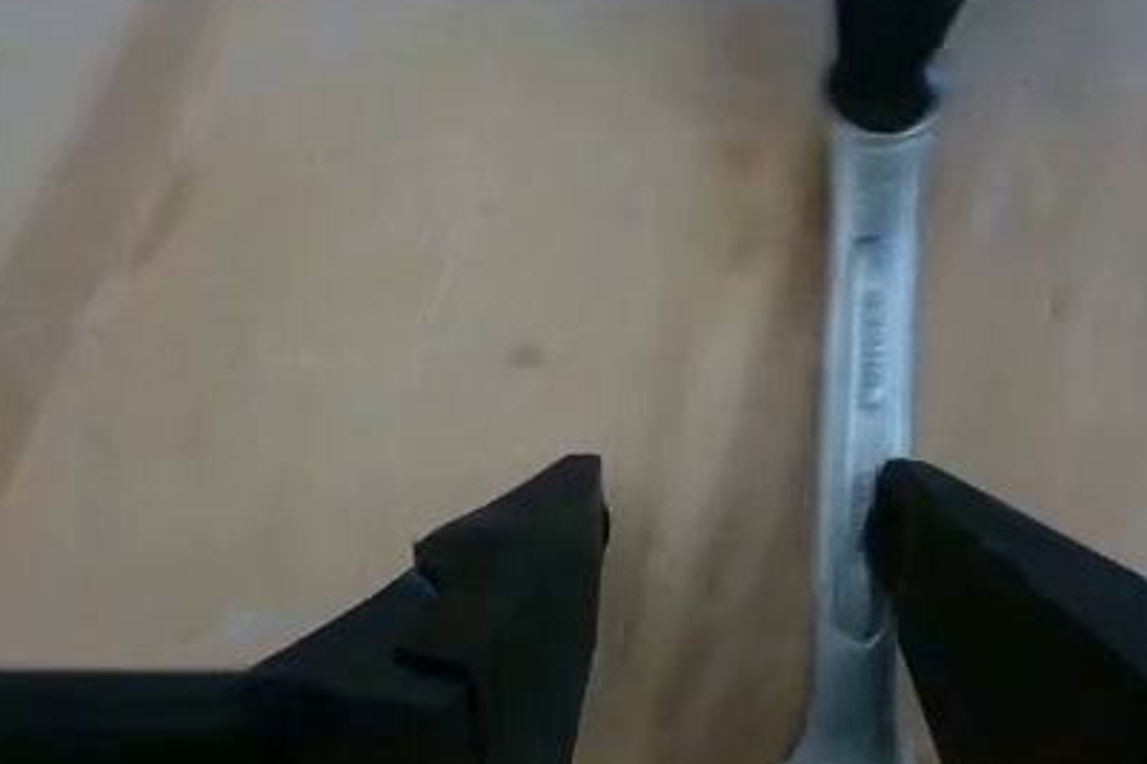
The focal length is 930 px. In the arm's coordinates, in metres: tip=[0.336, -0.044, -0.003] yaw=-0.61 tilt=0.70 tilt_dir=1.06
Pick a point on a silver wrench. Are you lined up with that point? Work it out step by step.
Silver wrench: pixel (868, 307)
Where the gripper would land if it went straight down: (717, 509)
Error right in the picture: about 0.019 m
Error up in the picture: about 0.025 m
Picture right, in the arm's axes = (cos(yaw), sin(yaw)) = (cos(-0.61), sin(-0.61)) = (0.820, -0.573)
Picture up, in the arm's axes = (-sin(yaw), cos(yaw)) = (0.573, 0.820)
Move = error right * picture right + error up * picture up = 0.019 * (0.820, -0.573) + 0.025 * (0.573, 0.820) = (0.030, 0.010) m
New position = tip + move = (0.336, -0.044) + (0.030, 0.010) = (0.366, -0.034) m
Length of the move = sqrt(0.030^2 + 0.010^2) = 0.032 m
Lined up (within 0.02 m)? 0.032 >= 0.02, so no
